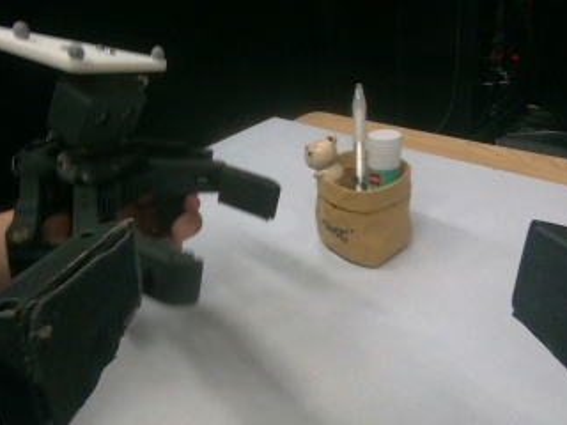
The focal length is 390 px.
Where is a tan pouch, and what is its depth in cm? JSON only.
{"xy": [364, 222], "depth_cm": 30.1}
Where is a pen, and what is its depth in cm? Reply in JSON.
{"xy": [358, 98], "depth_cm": 33.9}
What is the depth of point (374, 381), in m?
0.239
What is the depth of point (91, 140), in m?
0.202
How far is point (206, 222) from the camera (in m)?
0.437
